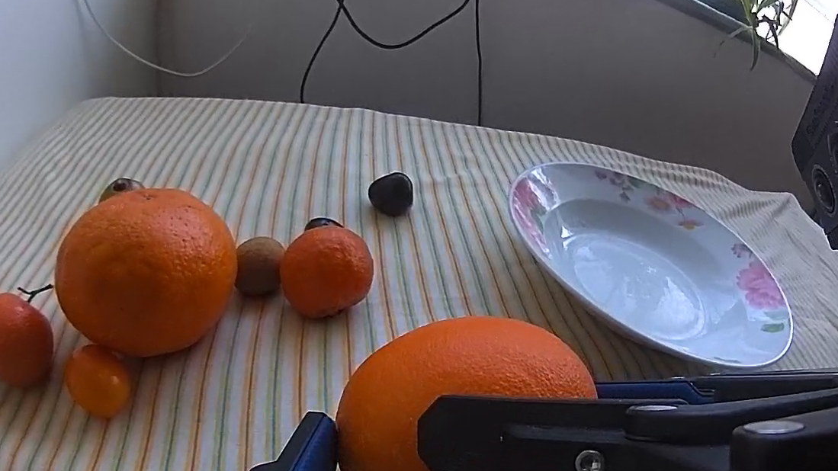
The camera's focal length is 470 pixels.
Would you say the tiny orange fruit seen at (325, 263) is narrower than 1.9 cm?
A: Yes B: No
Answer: B
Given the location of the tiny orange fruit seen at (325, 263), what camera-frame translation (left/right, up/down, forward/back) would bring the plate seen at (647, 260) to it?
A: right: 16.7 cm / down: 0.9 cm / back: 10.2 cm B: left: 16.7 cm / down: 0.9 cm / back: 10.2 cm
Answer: B
